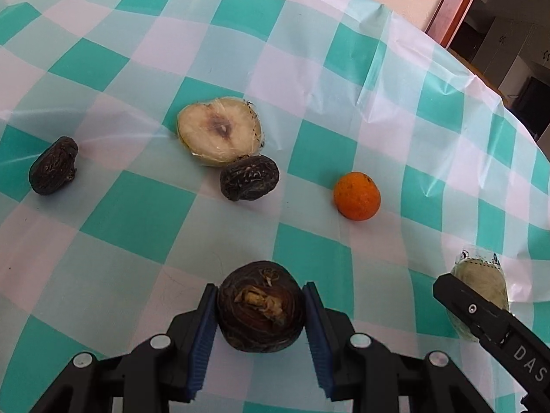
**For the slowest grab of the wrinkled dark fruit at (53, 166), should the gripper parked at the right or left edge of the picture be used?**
Right.

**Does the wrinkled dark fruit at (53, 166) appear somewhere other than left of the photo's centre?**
No.

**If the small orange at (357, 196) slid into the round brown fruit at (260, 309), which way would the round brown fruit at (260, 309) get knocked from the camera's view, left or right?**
Left.

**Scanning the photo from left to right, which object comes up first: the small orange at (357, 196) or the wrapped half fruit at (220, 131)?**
The wrapped half fruit.

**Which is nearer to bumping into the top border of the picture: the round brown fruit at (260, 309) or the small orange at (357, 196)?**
The small orange.

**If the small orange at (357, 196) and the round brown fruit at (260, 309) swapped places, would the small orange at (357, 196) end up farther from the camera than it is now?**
No.

